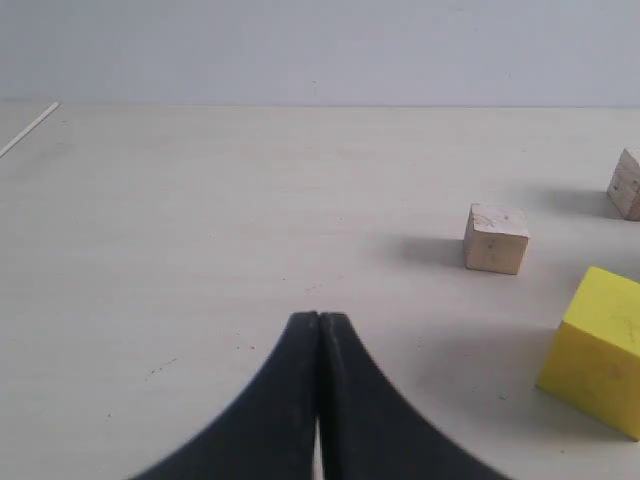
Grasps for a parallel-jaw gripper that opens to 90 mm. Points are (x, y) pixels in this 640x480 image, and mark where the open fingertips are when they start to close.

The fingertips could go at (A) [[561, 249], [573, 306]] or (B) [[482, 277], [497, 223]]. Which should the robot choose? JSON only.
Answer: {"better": "B", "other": "misses"}

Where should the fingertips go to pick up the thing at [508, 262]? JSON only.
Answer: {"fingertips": [[451, 243], [532, 252]]}

